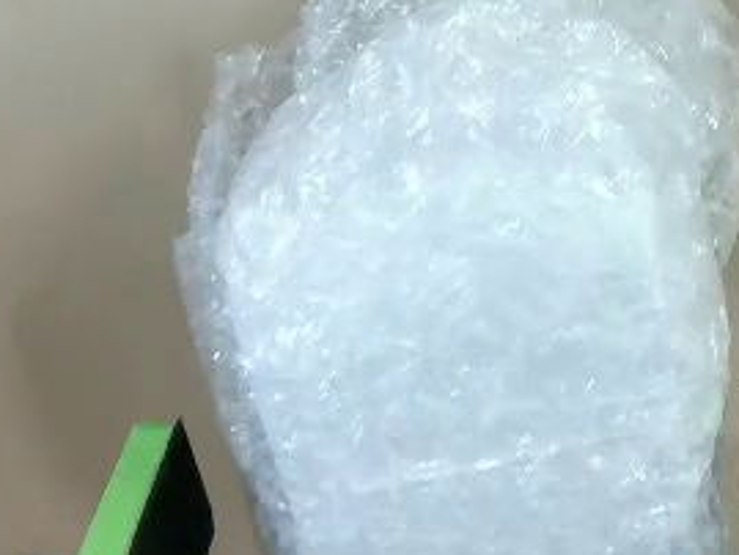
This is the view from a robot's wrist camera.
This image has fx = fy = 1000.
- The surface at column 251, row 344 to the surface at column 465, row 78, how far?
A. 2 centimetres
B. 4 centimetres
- B
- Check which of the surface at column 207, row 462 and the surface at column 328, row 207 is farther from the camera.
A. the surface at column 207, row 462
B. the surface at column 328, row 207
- A
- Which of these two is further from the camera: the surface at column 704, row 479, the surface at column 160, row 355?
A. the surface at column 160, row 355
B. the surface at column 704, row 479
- A
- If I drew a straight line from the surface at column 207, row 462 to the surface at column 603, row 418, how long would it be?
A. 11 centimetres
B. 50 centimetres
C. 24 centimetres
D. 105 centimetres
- A
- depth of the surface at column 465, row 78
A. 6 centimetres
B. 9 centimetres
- B
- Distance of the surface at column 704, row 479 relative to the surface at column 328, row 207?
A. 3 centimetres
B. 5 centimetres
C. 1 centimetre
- B
